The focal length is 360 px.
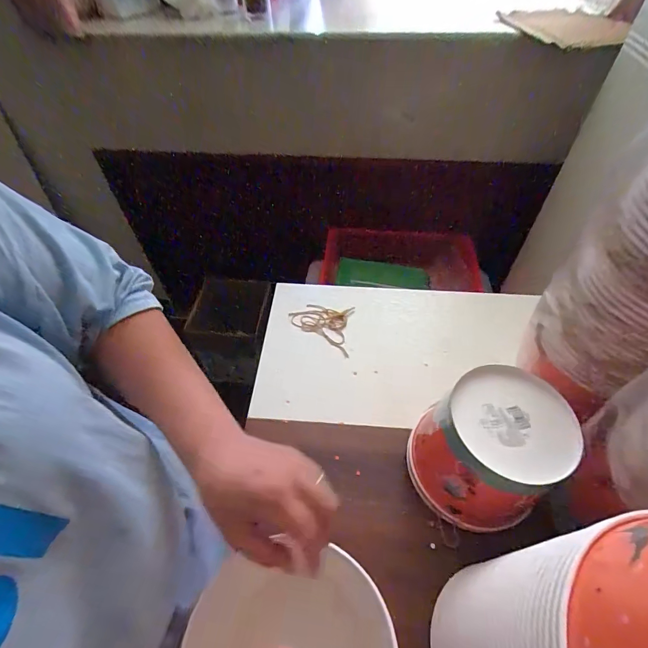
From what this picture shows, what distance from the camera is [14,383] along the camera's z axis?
0.194 meters

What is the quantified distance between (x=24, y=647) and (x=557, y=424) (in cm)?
45.2

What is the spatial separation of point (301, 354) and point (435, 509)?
0.303 meters

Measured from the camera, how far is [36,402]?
200mm

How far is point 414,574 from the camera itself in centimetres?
41.7

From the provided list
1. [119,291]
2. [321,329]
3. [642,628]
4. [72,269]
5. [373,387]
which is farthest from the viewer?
[321,329]

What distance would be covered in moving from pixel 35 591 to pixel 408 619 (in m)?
0.371

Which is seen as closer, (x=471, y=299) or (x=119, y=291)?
(x=119, y=291)

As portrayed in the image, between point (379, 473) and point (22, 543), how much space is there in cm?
38.6

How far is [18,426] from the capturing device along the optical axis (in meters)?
0.186

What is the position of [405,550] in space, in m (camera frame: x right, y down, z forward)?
(0.098, 0.272, 0.431)

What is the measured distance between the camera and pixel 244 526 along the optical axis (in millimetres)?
272

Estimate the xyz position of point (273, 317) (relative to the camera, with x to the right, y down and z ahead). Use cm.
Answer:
(-9.3, -1.2, 65.7)

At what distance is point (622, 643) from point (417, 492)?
12.65 inches

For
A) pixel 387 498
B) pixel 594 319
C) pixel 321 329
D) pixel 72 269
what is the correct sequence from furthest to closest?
pixel 321 329
pixel 387 498
pixel 594 319
pixel 72 269

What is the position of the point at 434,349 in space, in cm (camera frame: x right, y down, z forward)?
(19.2, 4.5, 62.6)

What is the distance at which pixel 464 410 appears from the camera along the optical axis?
1.275 ft

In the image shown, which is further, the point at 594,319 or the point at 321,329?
the point at 321,329

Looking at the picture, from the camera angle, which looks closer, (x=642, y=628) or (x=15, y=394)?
(x=642, y=628)

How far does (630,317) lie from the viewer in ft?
1.160

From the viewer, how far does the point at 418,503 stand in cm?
45.9

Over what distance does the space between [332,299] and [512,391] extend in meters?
0.354

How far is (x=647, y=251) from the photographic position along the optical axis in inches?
12.70
